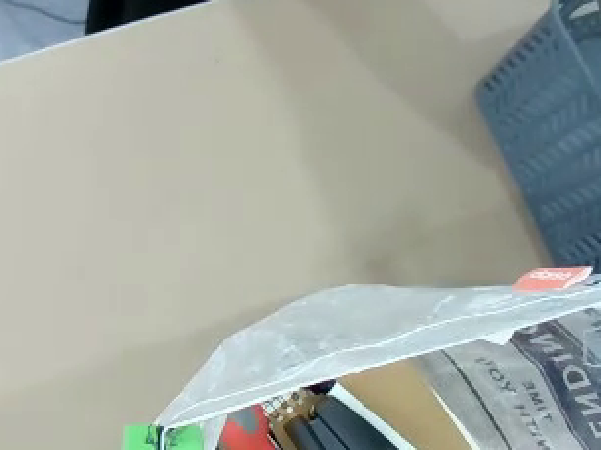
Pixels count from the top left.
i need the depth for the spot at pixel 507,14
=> About 481 mm
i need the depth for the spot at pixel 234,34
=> About 412 mm
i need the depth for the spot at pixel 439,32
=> About 451 mm
